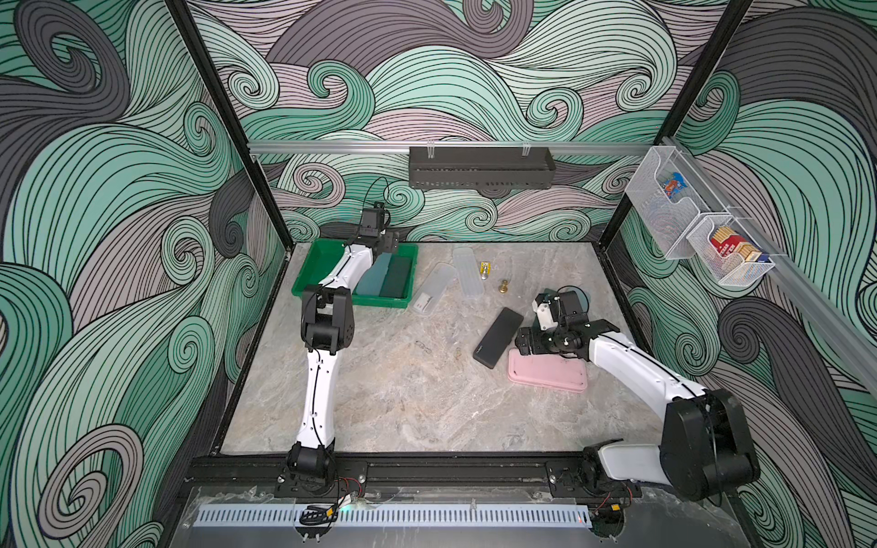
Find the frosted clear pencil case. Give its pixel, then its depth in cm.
(437, 282), 111.9 cm
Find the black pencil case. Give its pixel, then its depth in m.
(494, 344), 0.956 m
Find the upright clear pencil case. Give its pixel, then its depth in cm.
(472, 284), 110.7 cm
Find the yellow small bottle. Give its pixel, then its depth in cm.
(484, 267), 110.1 cm
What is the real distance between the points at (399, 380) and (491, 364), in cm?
25.6
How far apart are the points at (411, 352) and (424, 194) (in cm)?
52.4
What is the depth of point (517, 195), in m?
1.130
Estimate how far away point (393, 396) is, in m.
0.877
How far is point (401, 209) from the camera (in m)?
1.174
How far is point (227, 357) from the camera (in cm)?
91.2
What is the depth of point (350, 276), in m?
0.711
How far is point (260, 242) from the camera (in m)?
1.091
